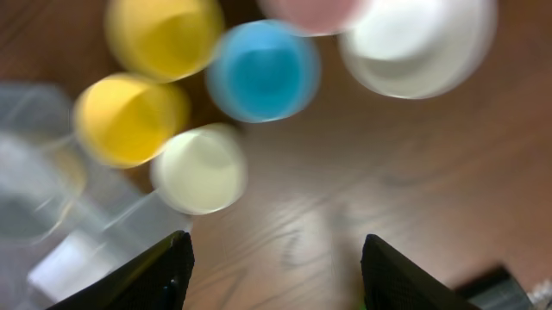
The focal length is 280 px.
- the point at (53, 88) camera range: 31 cm
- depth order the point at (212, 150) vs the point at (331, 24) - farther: the point at (212, 150)
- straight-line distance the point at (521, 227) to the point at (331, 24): 35 cm
